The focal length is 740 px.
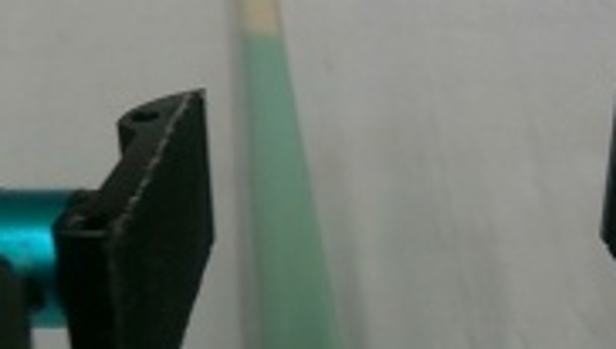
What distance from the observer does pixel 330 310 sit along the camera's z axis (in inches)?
6.24

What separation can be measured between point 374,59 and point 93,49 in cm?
7.2

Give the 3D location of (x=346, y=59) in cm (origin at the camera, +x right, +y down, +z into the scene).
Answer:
(1.0, -3.0, 18.6)

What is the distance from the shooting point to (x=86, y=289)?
2.83 inches

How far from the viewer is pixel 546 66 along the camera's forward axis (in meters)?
0.184

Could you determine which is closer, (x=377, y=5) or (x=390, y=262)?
(x=390, y=262)

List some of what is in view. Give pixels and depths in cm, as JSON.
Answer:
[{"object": "brush", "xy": [282, 184], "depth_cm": 17.1}]

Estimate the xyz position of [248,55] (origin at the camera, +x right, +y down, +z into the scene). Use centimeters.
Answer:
(-1.5, -3.0, 18.6)

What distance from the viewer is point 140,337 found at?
0.077m

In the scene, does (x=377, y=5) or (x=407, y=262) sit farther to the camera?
(x=377, y=5)

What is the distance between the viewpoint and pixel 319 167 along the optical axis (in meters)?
0.173

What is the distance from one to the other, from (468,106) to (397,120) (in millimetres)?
18

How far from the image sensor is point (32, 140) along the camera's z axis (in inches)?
7.00

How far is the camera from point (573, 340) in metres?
0.156

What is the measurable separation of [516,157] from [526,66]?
2.7 centimetres

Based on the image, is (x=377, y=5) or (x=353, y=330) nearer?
(x=353, y=330)

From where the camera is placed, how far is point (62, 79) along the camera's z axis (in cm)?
18.5

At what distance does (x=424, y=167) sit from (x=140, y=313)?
0.351ft
